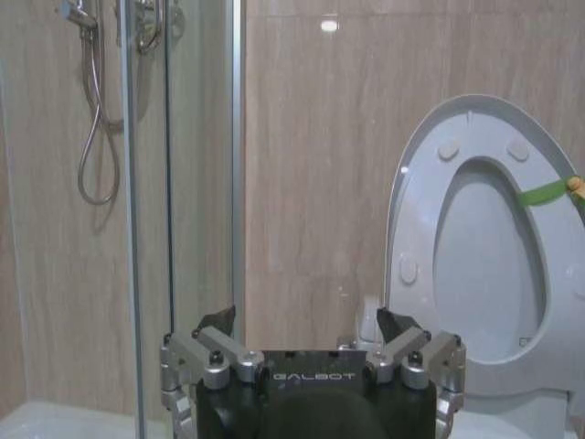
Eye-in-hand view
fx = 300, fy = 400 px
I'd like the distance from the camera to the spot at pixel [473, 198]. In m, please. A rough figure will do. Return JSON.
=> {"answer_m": 0.64}
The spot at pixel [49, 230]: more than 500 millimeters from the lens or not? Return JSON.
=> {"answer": true}
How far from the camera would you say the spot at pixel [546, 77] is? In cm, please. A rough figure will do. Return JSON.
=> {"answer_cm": 83}
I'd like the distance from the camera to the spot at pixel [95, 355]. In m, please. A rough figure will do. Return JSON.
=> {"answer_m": 1.09}
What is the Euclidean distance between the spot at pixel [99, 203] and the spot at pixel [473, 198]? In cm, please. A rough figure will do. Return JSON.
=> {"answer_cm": 116}
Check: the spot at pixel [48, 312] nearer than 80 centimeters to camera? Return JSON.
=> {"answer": false}
